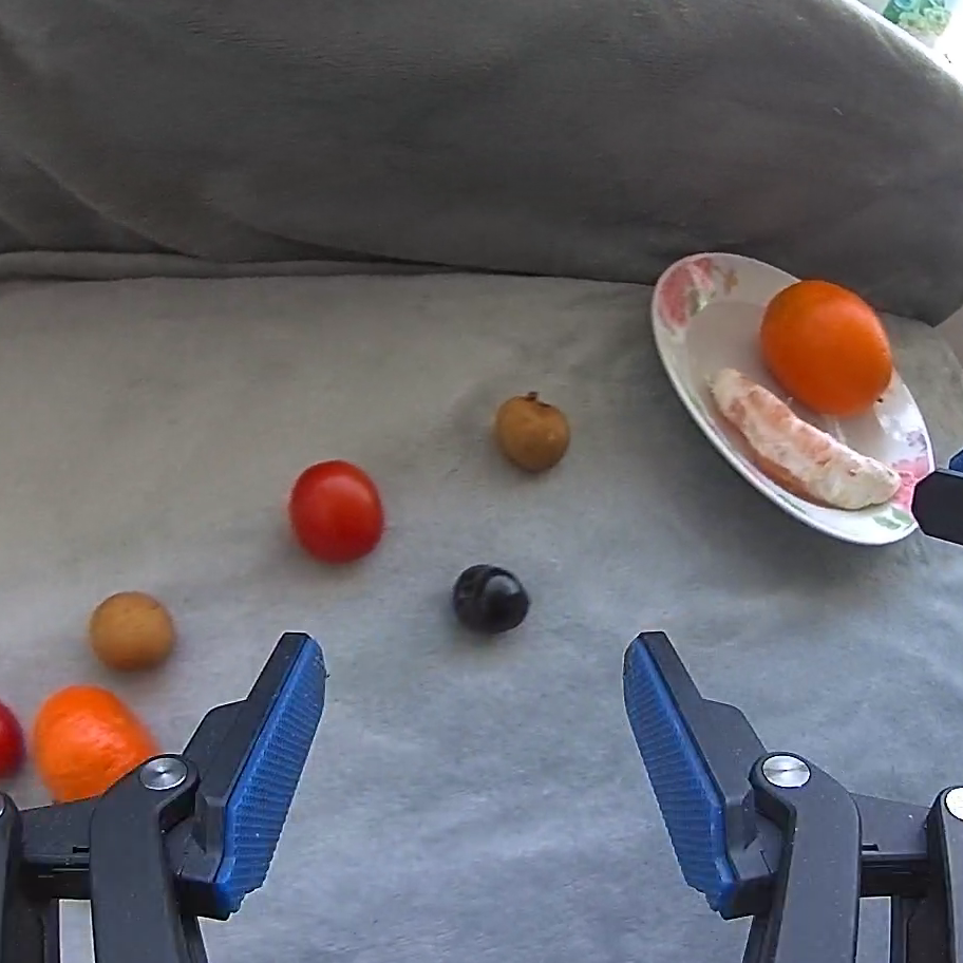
Prompt: Ignore everything else; how wide is the larger tomato located at (331, 507)?
A) 1.8 inches B) 1.2 inches C) 2.8 inches D) 4.2 inches
Response: B) 1.2 inches

Prompt: From the camera, how far is the grey blanket located at (507, 64)?
A) 11.9 inches B) 8.0 inches
Response: B) 8.0 inches

Prompt: Of the two, the floral plate located at (706, 307) and the larger tomato located at (331, 507), which is closest to the camera?
A) the larger tomato B) the floral plate
Response: A) the larger tomato

